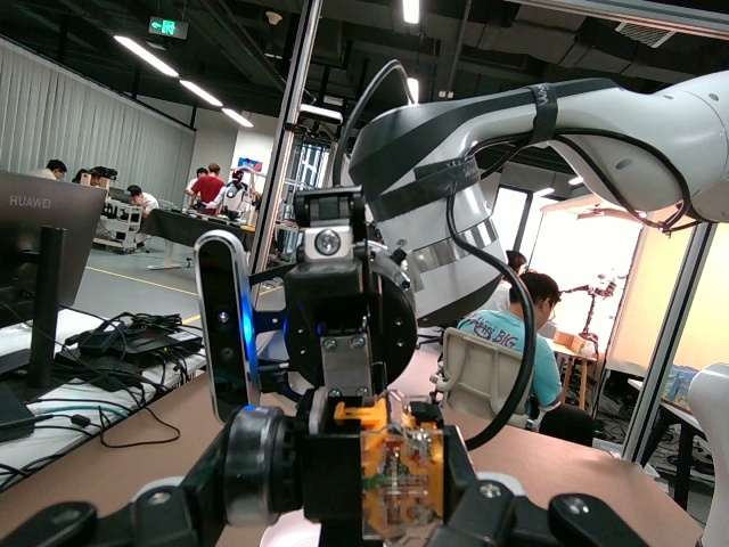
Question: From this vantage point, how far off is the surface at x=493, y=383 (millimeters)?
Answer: Maybe 1958 mm.

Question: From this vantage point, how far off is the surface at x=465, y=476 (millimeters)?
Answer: Maybe 121 mm.

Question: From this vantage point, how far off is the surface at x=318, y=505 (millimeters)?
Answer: Maybe 124 mm.

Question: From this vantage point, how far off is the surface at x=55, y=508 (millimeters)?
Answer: Maybe 102 mm.

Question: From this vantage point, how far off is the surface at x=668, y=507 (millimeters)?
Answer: Maybe 1051 mm.

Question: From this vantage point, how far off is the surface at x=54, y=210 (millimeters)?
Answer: Maybe 970 mm.

